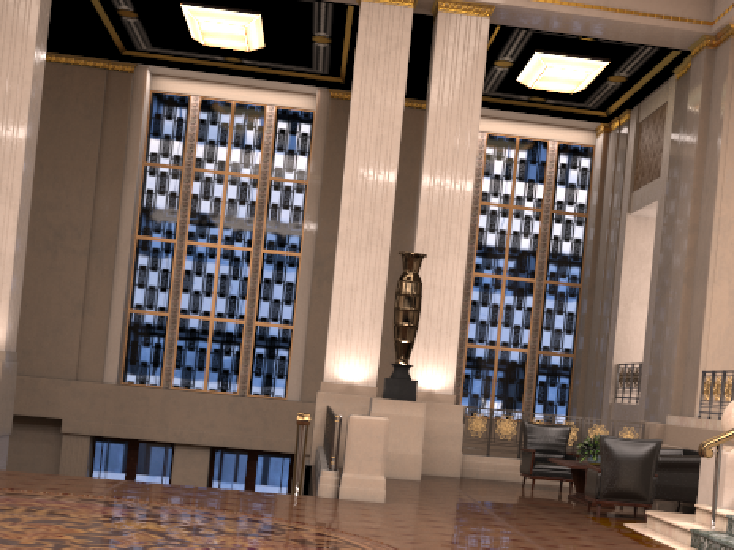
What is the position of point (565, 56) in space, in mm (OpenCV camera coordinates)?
(3076, -3375, 21649)

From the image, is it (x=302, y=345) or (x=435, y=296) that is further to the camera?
(x=302, y=345)

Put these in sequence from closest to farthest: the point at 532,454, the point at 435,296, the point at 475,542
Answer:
the point at 475,542
the point at 532,454
the point at 435,296

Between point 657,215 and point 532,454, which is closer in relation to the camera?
point 532,454

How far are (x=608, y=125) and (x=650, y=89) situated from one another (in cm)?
315

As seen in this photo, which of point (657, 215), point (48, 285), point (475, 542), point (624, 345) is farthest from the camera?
point (48, 285)

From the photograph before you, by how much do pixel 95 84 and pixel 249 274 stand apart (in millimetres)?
4228

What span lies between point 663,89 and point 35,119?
966 cm

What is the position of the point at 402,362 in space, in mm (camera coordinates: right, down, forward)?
(444, 1090, 17272)

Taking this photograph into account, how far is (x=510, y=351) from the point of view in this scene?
26.1 metres

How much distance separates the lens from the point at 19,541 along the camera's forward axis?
8349 millimetres

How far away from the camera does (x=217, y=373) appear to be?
2583cm

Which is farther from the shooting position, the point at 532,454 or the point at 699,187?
the point at 699,187

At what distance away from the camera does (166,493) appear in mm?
12186

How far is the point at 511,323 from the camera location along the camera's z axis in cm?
2612

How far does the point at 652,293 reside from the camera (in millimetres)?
21266

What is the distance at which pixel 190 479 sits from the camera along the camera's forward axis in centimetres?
2487

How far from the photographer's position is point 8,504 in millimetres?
10287

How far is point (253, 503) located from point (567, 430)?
6.70 meters

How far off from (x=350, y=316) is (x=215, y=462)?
7645 millimetres

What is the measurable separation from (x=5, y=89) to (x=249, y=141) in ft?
25.8

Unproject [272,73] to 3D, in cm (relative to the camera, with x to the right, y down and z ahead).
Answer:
(-163, -355, 2540)

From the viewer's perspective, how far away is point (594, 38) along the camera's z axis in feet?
65.6
